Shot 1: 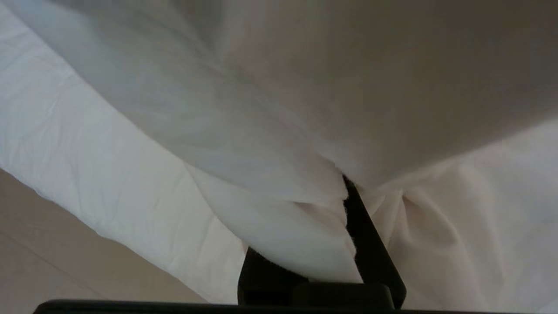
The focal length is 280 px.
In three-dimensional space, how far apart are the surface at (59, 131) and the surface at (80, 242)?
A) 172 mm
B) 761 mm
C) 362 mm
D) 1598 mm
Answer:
B
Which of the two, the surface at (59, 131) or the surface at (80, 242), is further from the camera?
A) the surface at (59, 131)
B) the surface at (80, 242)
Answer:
B
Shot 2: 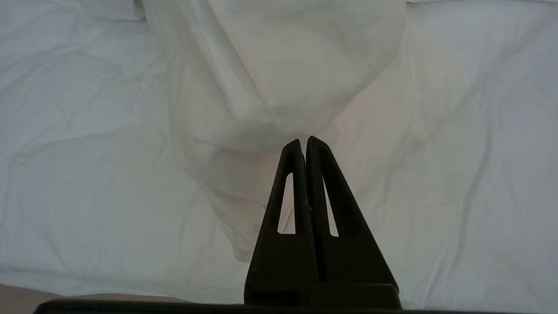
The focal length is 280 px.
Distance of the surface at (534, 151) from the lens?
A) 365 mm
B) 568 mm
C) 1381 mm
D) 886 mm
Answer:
A
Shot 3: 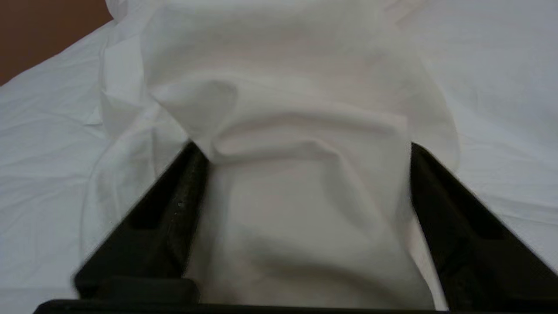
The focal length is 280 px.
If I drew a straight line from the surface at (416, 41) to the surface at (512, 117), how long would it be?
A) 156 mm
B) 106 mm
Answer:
A
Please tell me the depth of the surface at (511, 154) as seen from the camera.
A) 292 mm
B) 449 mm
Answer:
A
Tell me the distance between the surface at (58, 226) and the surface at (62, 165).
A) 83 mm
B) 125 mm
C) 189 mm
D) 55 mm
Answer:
B
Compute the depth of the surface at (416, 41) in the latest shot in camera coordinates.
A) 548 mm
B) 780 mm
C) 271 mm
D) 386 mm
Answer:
D
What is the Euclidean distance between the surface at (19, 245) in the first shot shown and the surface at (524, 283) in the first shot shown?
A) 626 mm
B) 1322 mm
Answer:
B
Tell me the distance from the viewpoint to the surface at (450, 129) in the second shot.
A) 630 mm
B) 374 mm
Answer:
B
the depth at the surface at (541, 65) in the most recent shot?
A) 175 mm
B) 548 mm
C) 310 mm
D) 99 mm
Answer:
C
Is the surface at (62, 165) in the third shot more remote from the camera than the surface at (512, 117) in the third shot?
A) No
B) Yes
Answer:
B
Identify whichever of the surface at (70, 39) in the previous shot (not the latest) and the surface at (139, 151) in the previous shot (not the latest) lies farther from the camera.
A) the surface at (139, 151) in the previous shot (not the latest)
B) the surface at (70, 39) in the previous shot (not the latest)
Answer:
B
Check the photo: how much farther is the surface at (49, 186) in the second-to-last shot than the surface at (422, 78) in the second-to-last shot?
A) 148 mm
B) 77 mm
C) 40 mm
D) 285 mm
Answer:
B
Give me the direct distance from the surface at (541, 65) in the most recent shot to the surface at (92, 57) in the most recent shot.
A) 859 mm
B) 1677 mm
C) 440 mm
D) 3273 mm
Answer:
A
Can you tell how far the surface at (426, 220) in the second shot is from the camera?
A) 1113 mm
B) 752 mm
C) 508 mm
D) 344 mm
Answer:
D
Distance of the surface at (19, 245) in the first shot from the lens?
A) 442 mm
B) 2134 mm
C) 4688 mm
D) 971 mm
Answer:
D
